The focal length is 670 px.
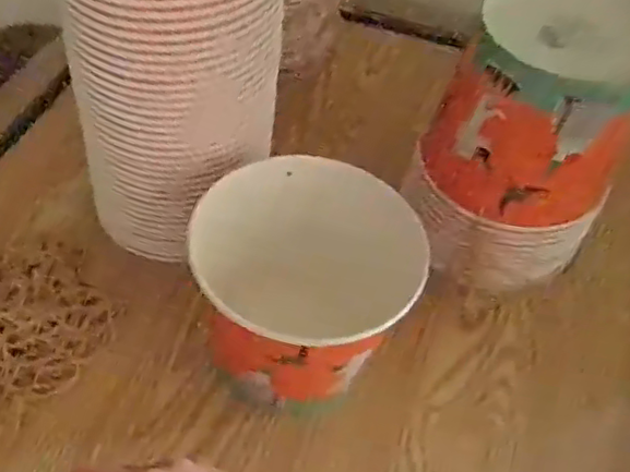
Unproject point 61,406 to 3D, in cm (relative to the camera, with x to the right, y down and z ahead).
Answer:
(-19.6, 13.2, 49.7)

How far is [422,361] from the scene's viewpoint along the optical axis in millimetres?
566

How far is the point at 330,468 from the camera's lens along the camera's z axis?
0.501 m

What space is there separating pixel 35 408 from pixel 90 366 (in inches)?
2.04

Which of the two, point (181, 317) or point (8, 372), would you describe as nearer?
point (8, 372)

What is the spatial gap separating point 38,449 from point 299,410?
201 mm

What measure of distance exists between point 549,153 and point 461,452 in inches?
9.17

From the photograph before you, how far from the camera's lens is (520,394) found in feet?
1.851

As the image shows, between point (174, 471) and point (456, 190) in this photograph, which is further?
point (456, 190)

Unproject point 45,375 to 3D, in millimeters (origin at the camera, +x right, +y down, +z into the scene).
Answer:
(-211, 109, 500)

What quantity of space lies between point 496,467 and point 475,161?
0.236 m

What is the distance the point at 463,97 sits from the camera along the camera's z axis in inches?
21.84

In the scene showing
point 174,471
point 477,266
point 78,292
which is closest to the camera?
point 174,471

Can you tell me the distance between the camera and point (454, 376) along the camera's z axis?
56.4 cm

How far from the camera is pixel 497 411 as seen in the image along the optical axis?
552 millimetres

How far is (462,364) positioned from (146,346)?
260mm

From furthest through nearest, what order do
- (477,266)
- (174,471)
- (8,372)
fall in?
(477,266), (8,372), (174,471)

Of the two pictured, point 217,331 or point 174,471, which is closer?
point 174,471

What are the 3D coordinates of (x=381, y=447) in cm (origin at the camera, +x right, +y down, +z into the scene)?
(5.0, 16.2, 51.7)

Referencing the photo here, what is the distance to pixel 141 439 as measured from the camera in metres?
0.497

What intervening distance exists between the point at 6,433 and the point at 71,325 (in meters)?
0.096

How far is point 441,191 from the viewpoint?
1.923 feet

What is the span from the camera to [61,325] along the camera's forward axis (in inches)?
20.35
